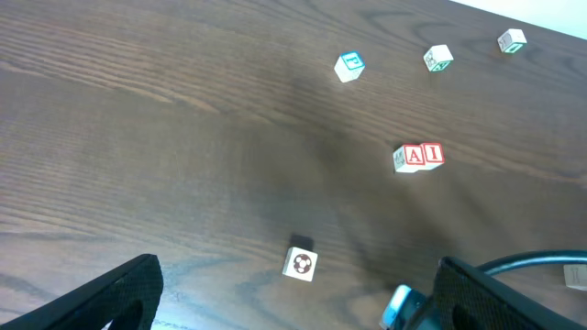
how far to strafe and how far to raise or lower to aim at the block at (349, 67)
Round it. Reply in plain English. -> Move 8 cm right and 1 cm up to align with the block at (349, 67).
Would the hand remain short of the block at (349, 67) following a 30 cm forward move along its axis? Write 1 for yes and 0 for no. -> 1
